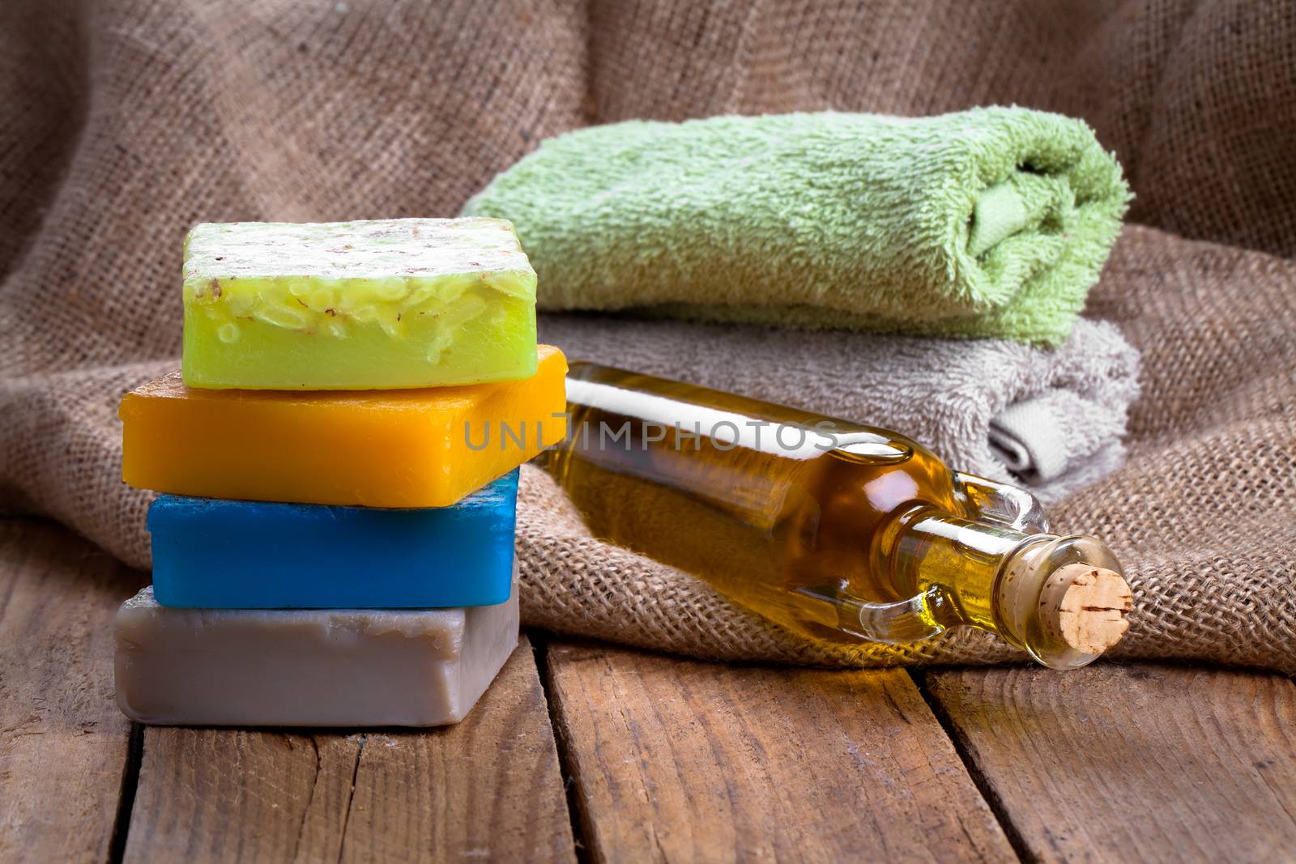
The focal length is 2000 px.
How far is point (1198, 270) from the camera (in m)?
0.602
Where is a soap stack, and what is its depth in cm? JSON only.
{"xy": [334, 475], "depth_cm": 40.6}
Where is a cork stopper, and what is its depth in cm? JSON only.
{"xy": [1086, 606], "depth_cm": 38.6}
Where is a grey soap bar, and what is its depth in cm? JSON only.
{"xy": [308, 663], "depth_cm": 41.8}
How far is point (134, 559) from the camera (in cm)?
50.8
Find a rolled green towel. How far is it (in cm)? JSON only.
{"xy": [823, 222], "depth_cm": 52.3}
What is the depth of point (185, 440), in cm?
41.1
